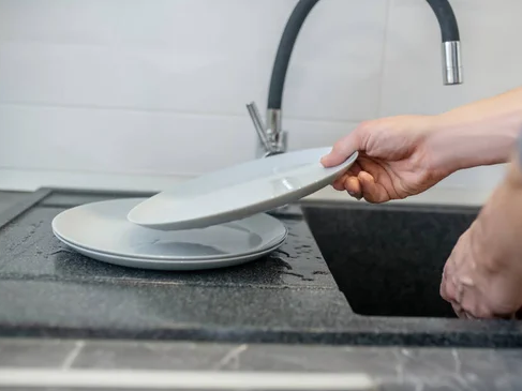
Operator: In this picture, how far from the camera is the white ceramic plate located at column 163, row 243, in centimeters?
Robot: The depth is 102.0 cm.
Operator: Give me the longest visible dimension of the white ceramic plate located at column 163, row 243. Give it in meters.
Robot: around 0.258 m
